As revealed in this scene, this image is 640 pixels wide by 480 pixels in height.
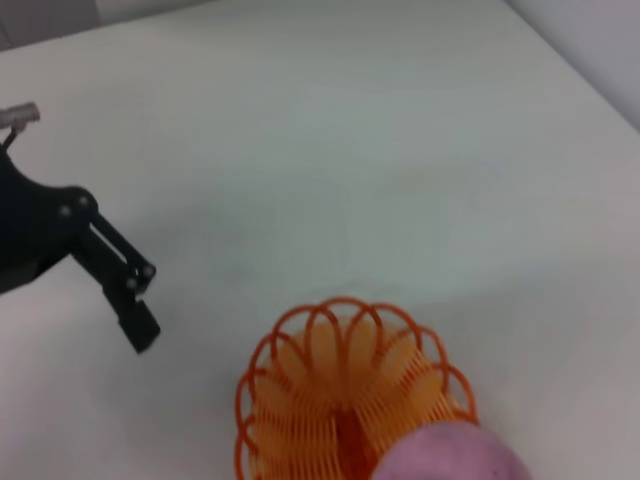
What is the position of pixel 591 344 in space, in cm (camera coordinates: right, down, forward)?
(16.9, 6.5, 38.3)

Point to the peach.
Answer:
[453,459]

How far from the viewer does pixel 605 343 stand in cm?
38.3

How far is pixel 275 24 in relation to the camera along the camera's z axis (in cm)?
63.4

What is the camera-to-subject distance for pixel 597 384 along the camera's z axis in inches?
14.43

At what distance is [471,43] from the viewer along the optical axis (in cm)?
59.4

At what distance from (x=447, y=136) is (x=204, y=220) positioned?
0.691 feet

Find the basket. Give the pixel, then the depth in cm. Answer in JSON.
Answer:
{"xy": [344, 394], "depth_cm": 36.1}

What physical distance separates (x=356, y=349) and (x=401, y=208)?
5.36 inches

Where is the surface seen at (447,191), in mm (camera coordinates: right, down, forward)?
(98, -37, 473)

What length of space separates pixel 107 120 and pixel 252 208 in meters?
0.178

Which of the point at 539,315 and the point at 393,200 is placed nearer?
the point at 539,315

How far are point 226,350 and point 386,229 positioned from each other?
147 mm

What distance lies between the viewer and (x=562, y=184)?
47.0cm

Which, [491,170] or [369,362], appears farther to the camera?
[491,170]

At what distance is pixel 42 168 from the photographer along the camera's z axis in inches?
20.30

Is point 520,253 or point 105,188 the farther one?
point 105,188

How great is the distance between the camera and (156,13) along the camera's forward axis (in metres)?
0.672

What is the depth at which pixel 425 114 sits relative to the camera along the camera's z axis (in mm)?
532
